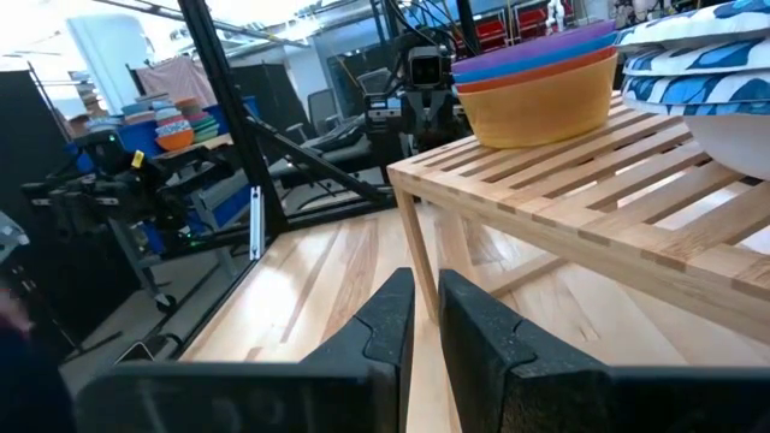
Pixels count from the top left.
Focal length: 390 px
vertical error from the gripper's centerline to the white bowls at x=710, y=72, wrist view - up by 0.056 m
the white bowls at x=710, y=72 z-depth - 0.117 m
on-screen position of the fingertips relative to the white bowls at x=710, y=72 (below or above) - below
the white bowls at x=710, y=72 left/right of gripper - right
